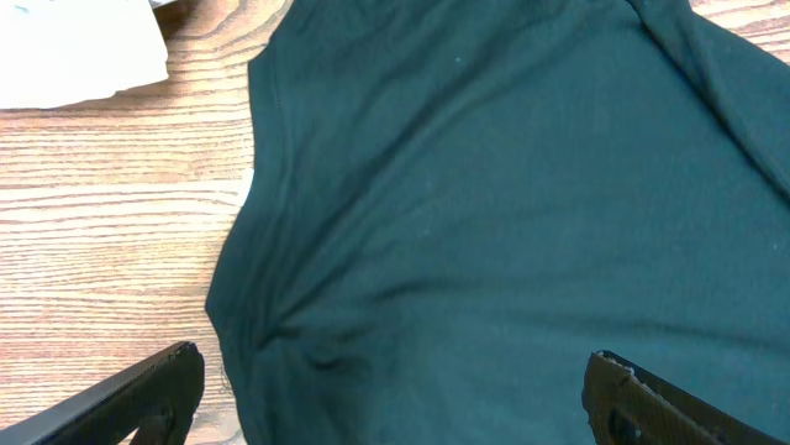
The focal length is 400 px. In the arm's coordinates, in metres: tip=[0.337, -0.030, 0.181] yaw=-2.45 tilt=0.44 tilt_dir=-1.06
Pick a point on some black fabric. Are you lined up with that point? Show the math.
Black fabric: pixel (514, 215)
Spot straight below the gripper: (373, 264)
Error right in the picture ≈ 0.101 m
Error up in the picture ≈ 0.034 m
Picture right, in the arm's axes = (cos(yaw), sin(yaw)) = (cos(-2.45), sin(-2.45)) = (-0.770, -0.638)
Picture up, in the arm's axes = (-sin(yaw), cos(yaw)) = (0.638, -0.770)
Move = error right × picture right + error up × picture up = 0.101 × (-0.770, -0.638) + 0.034 × (0.638, -0.770) = (-0.056, -0.091) m
Goal = tip + move = (0.337, -0.030) + (-0.056, -0.091) = (0.281, -0.121) m
Distance to move = √((-0.056)² + (-0.091)²) = 0.107 m
Lined up (within 0.02 m)? 0.107 ≥ 0.02, so no
